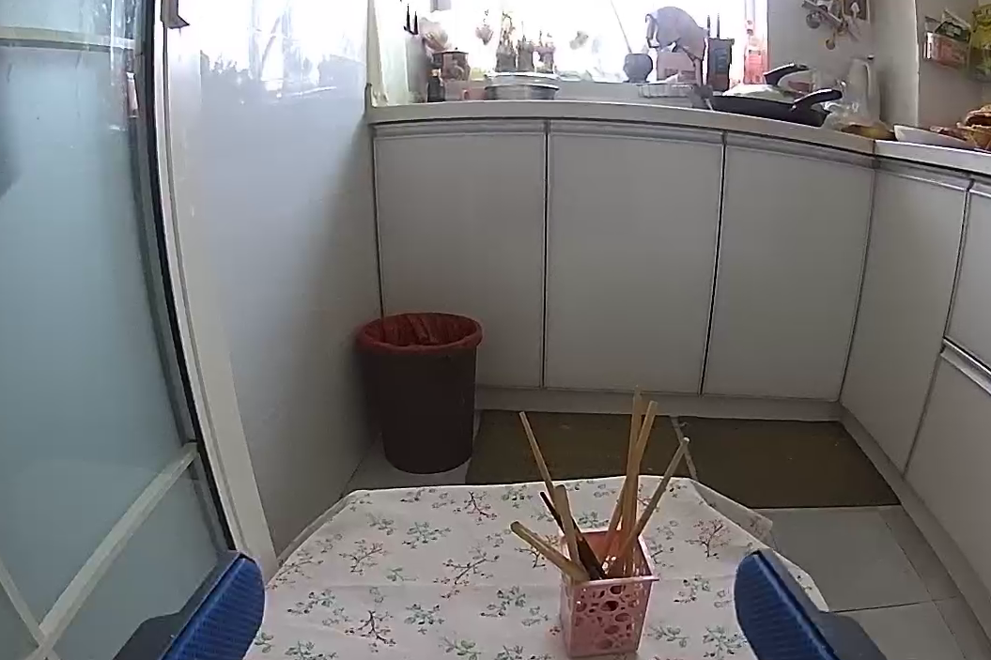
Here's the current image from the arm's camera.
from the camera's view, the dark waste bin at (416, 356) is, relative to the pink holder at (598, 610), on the left.
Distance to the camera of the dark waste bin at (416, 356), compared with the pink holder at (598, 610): farther.
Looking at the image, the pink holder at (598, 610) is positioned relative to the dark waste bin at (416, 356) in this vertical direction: down.
